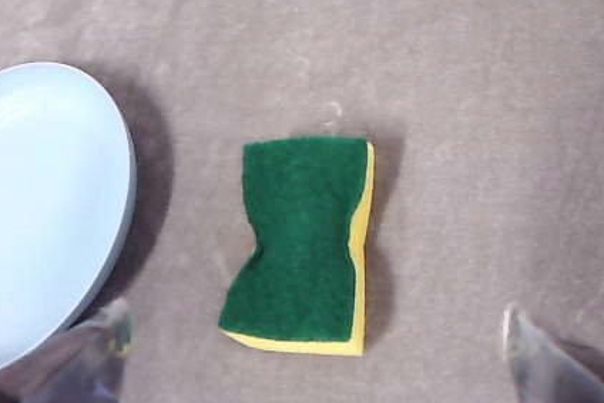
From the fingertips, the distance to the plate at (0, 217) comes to 35 cm.
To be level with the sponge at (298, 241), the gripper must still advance 16 cm.
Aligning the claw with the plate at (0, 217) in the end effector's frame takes 20 cm left and 9 cm down.
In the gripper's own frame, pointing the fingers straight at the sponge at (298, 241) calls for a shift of 1 cm left and 6 cm down.
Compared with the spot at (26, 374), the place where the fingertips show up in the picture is higher.
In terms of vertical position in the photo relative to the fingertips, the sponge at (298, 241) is further up.
